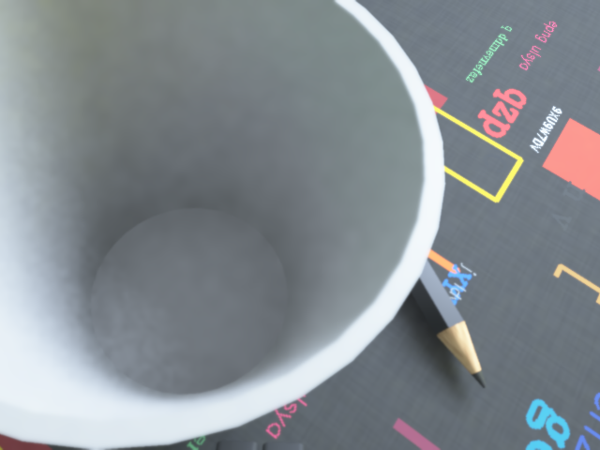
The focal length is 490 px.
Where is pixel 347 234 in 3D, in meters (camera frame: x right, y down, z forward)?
(0.010, 0.002, 0.106)

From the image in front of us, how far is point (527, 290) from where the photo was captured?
0.165 m

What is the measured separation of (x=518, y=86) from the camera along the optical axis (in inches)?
8.16

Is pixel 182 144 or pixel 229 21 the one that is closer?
pixel 229 21

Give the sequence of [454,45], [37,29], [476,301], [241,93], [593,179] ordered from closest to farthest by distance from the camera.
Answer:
[37,29], [241,93], [476,301], [593,179], [454,45]

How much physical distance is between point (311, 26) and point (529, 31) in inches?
6.61

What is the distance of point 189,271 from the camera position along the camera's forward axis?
14.9 cm

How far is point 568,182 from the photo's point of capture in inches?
7.37

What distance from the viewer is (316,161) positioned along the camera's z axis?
0.387ft

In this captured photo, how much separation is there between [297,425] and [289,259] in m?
0.047

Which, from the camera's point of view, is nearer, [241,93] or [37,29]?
[37,29]

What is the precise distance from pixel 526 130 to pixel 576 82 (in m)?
0.040

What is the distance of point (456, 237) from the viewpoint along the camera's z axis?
0.170 metres

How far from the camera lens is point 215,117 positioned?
0.128 m

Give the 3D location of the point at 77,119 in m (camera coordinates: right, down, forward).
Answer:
(-0.053, -0.025, 0.114)

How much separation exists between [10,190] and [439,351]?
0.124 meters

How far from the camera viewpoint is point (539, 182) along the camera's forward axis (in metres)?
0.186
